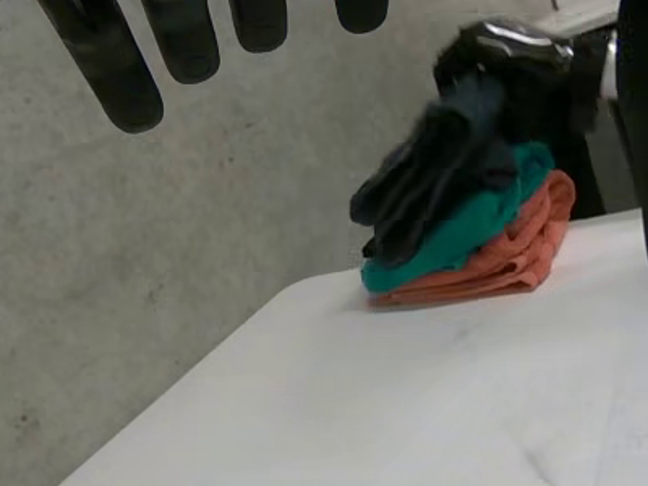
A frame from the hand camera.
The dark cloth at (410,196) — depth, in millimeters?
about 625 millimeters
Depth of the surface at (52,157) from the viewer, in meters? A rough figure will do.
about 0.74 meters
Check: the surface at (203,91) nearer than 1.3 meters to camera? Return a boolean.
true
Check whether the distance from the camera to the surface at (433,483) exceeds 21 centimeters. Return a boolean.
true
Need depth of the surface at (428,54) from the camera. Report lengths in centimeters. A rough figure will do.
about 155 centimeters
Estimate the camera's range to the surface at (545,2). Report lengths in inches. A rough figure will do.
about 96 inches
